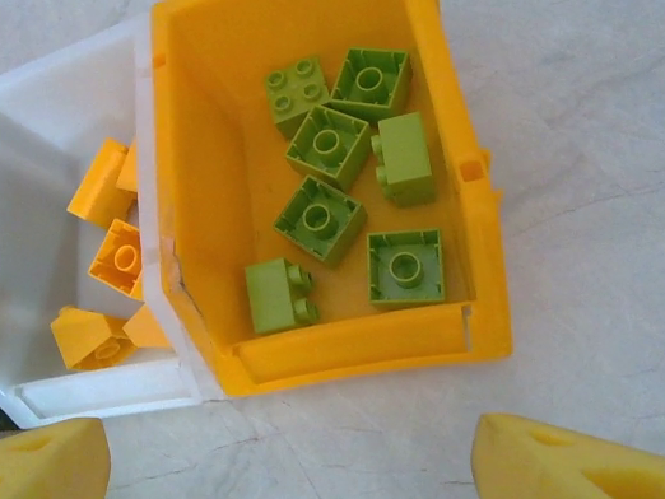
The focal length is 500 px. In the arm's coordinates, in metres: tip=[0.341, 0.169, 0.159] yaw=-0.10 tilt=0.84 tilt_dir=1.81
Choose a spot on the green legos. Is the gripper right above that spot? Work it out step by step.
Green legos: at (319, 217)
Where the gripper would land: (401, 426)
Error right in the picture ≈ -0.029 m
Error up in the picture ≈ 0.098 m
Picture right, in the arm's axes = (cos(yaw), sin(yaw)) = (cos(-0.10), sin(-0.10)) = (0.995, -0.100)
Picture up, in the arm's axes = (-sin(yaw), cos(yaw)) = (0.100, 0.995)
Move = error right × picture right + error up × picture up = -0.029 × (0.995, -0.100) + 0.098 × (0.100, 0.995) = (-0.019, 0.100) m
Target = tip + move = (0.341, 0.169) + (-0.019, 0.100) = (0.322, 0.269) m
Length of the move = √((-0.019)² + 0.100²) = 0.102 m
Lined up (within 0.02 m)? 0.102 ≥ 0.02, so no
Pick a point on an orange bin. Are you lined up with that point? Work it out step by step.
Orange bin: at (488, 280)
Where the gripper would land: (401, 426)
Error right in the picture ≈ 0.041 m
Error up in the picture ≈ 0.048 m
Picture right, in the arm's axes = (cos(yaw), sin(yaw)) = (cos(-0.10), sin(-0.10)) = (0.995, -0.100)
Picture up, in the arm's axes = (-sin(yaw), cos(yaw)) = (0.100, 0.995)
Move = error right × picture right + error up × picture up = 0.041 × (0.995, -0.100) + 0.048 × (0.100, 0.995) = (0.046, 0.044) m
Target = tip + move = (0.341, 0.169) + (0.046, 0.044) = (0.387, 0.213) m
Length of the move = √(0.046² + 0.044²) = 0.064 m
Lined up (within 0.02 m)? 0.064 ≥ 0.02, so no
